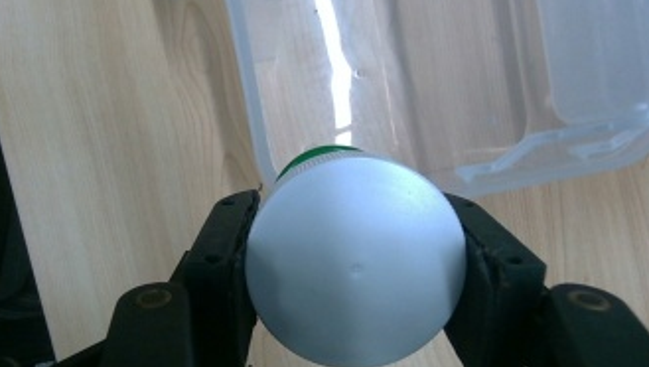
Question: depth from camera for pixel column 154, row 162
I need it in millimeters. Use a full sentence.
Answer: The z-distance from the camera to pixel column 154, row 162 is 265 millimeters.

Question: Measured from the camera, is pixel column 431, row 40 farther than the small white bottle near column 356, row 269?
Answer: yes

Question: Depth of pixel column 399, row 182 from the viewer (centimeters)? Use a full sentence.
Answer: Measured from the camera, pixel column 399, row 182 is 7.9 centimeters away.

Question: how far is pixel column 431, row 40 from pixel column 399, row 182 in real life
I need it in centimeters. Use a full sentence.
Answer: The distance from pixel column 399, row 182 to pixel column 431, row 40 is 23.6 centimeters.

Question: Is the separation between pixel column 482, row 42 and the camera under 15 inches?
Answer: yes

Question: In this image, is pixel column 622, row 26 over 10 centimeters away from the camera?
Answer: yes

